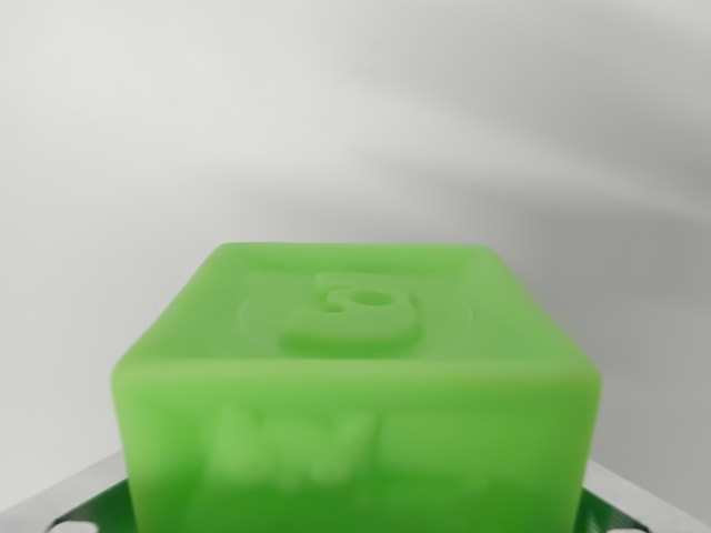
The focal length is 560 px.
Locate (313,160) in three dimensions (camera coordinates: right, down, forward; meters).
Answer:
(-0.021, -0.046, 0.238)

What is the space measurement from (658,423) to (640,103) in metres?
0.15

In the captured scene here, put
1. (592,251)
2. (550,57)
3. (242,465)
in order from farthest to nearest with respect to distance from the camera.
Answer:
(592,251), (550,57), (242,465)

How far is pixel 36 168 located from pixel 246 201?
0.293 ft

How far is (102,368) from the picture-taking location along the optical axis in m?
0.27

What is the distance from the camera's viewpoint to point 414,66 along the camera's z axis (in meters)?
0.23

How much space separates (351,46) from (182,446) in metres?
0.19

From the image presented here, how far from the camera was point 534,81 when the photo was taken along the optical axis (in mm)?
228

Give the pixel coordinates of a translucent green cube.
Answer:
(356, 355)

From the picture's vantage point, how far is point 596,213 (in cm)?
24.2

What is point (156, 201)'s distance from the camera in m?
0.24

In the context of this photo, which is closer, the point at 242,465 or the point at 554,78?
the point at 242,465

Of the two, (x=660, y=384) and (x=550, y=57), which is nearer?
(x=550, y=57)

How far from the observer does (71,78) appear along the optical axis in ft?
0.76

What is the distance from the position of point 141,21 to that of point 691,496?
0.33 metres

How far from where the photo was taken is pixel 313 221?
0.805 feet

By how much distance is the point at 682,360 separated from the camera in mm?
260

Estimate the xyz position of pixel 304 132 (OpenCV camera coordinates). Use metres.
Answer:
(-0.025, -0.057, 0.235)
